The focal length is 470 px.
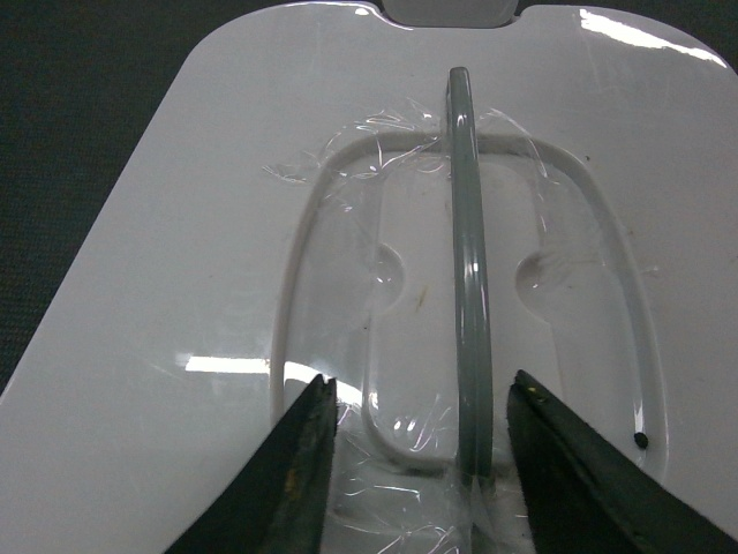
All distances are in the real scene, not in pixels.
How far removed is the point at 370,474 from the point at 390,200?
0.245ft

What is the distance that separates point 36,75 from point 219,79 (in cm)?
12.7

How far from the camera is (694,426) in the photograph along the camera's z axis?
11.2cm

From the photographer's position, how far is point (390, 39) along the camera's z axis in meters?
0.194

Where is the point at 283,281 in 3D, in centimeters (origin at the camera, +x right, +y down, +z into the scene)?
(-2.6, -0.2, 12.7)

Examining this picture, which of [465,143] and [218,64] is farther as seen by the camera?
[218,64]

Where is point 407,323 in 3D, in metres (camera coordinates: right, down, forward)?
(0.007, 0.008, 0.113)

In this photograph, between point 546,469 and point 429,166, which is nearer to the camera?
point 546,469

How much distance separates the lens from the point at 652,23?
0.190m

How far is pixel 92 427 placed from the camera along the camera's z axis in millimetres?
116

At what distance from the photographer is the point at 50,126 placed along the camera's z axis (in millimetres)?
209

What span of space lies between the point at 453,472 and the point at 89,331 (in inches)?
4.23

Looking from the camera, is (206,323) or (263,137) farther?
(263,137)

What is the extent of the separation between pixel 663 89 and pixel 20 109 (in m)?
0.276

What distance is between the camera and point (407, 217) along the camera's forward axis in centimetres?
13.0

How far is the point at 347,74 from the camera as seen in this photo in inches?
7.27

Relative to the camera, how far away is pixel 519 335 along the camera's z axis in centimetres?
10.9

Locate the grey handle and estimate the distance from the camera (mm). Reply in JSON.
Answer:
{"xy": [467, 278], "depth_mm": 115}
